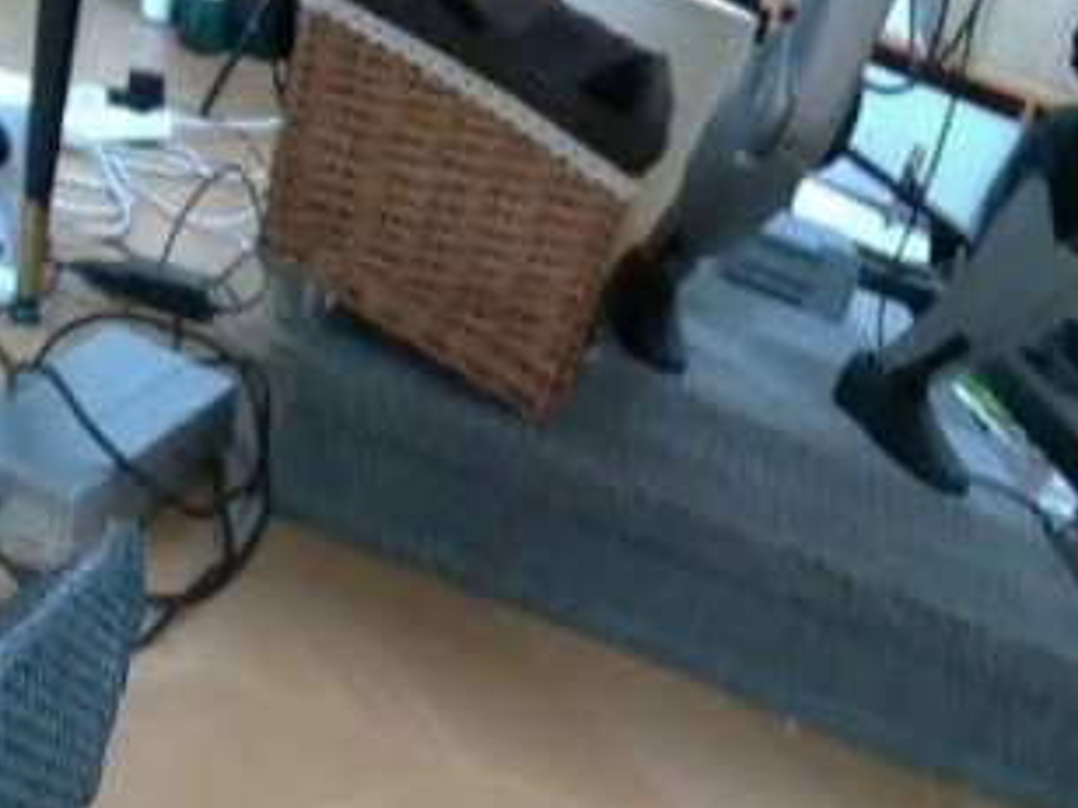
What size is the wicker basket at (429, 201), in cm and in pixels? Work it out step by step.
Actual span ≈ 28.4 cm
Edges: (289, 118), (596, 300)
Span in the image = √((596 − 289)² + (300 − 118)²) = 357 px
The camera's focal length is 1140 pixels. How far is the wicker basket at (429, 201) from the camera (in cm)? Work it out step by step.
Depth = focal length × actual span ÷ span in the image = 1140 × 28.4 ÷ 357 = 90.7 cm
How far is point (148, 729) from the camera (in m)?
0.74
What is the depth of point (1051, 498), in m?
1.35
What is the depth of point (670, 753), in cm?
89.5
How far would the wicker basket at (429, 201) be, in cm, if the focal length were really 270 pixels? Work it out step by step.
Depth = focal length × actual span ÷ span in the image = 270 × 28.4 ÷ 357 = 21.5 cm
